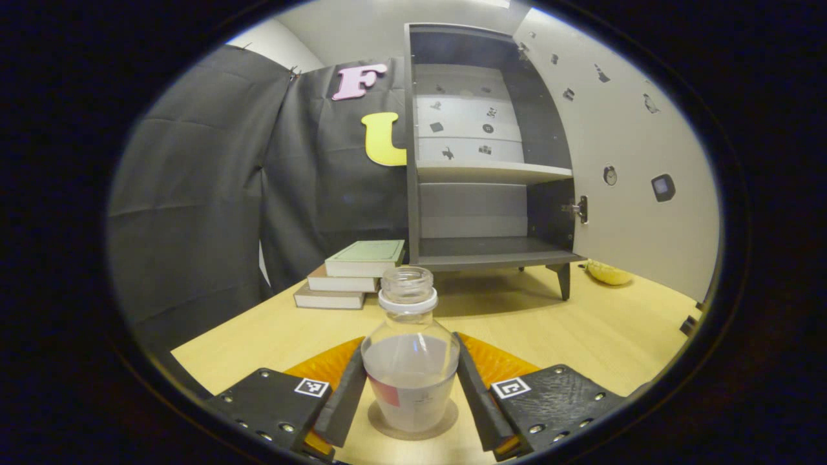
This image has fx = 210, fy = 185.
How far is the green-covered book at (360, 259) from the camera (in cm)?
52.5
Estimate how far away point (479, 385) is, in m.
0.073
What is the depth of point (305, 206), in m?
0.844
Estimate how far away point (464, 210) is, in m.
0.630
